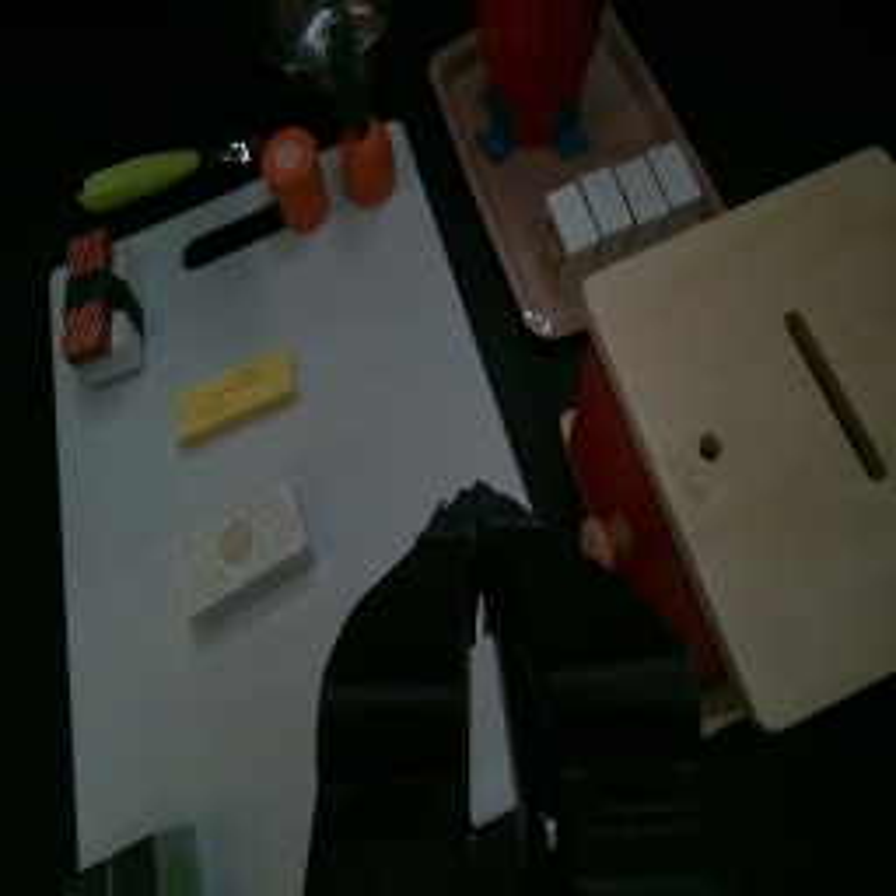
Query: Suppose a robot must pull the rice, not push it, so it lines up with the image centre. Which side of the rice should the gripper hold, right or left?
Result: Right
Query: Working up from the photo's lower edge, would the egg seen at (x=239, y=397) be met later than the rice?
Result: Yes
